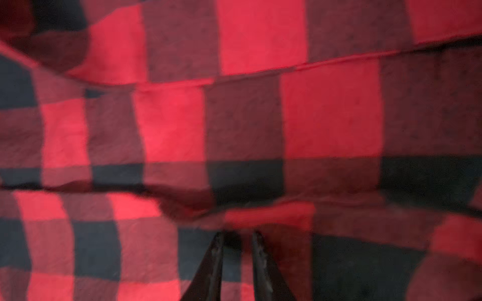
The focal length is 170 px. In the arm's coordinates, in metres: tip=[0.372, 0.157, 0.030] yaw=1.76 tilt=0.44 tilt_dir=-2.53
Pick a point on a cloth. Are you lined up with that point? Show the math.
Cloth: at (288, 118)
Where the gripper would land: (236, 245)
Gap right in the image ≈ 0.027 m
Gap up in the image ≈ 0.065 m
Image right, in the arm's axes = (cos(yaw), sin(yaw)) = (cos(1.76), sin(1.76)) = (-0.188, 0.982)
Image up, in the arm's axes = (-sin(yaw), cos(yaw)) = (-0.982, -0.188)
Move = gap right × image right + gap up × image up = 0.027 × (-0.188, 0.982) + 0.065 × (-0.982, -0.188) = (-0.069, 0.014) m
Target = tip + move = (0.372, 0.157) + (-0.069, 0.014) = (0.303, 0.171) m
Distance to move = √((-0.069)² + 0.014²) = 0.070 m
Lined up (within 0.02 m)? 0.070 ≥ 0.02, so no
